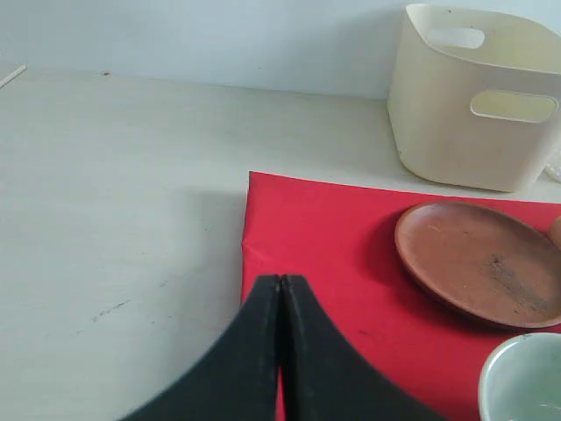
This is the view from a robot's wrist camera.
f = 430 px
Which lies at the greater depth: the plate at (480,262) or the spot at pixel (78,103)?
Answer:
My answer is the spot at pixel (78,103).
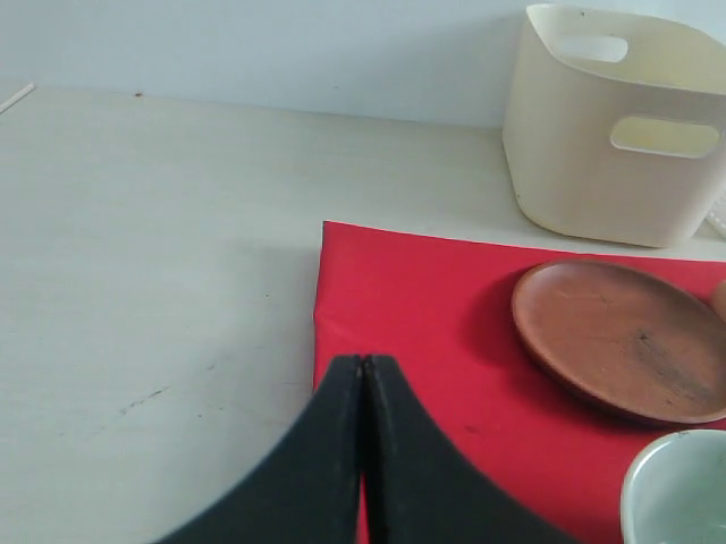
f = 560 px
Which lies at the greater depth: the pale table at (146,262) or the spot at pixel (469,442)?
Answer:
My answer is the pale table at (146,262).
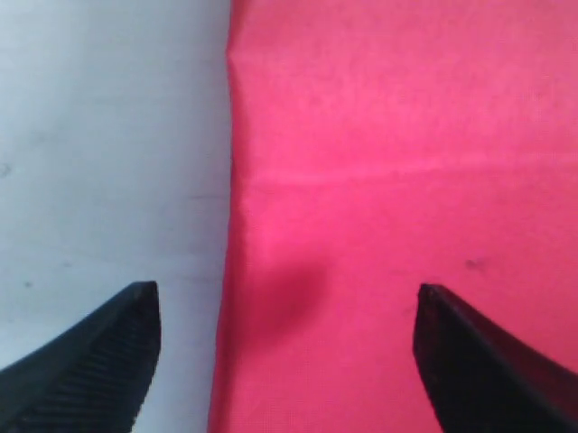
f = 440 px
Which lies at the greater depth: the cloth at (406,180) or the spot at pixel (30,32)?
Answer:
My answer is the cloth at (406,180).
